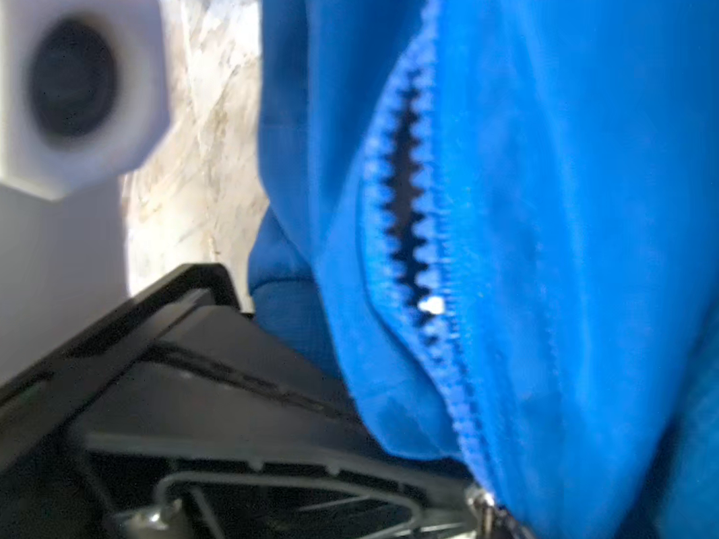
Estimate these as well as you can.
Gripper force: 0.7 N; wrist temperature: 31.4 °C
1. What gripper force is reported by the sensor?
The reported gripper force is 0.7 N.
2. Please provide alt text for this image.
A blurry close-up of blue fabric with a gaping zipper next to black and white objects.
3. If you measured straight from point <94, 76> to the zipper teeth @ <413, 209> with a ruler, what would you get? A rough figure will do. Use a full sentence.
The Euclidean distance from point <94, 76> to the zipper teeth @ <413, 209> measures 6 cm.
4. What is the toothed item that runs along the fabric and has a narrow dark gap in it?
A blue zipper
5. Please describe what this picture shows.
The picture shows a close, blurry view of bright blue fabric with a partly open zipper, beside a black structure and a white object with a dark round area, with a pale mottled surface behind them.
